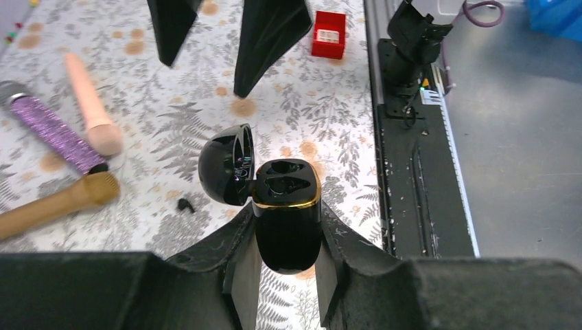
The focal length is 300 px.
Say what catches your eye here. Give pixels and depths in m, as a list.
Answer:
- case [288, 206]: 0.090 m

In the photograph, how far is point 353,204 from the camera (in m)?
0.46

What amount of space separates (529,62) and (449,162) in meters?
0.34

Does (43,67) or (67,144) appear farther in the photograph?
(43,67)

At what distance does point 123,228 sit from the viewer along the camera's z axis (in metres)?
0.42

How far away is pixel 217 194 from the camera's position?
0.353 feet

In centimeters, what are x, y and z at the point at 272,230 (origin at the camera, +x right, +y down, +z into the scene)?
(-0.6, 1.9, 9.2)

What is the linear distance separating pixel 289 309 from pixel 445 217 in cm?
27.2

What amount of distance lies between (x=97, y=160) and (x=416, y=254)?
494 millimetres

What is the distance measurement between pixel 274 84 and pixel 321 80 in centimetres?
9.1

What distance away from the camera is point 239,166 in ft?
0.35

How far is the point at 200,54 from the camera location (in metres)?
0.58

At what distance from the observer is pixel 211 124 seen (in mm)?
512

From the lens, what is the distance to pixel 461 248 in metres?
0.43

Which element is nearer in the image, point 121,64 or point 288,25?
point 288,25

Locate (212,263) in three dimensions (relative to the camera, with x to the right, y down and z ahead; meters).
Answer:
(-0.019, 0.023, 0.070)

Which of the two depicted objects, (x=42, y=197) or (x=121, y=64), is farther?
(x=121, y=64)

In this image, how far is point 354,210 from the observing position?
456 mm
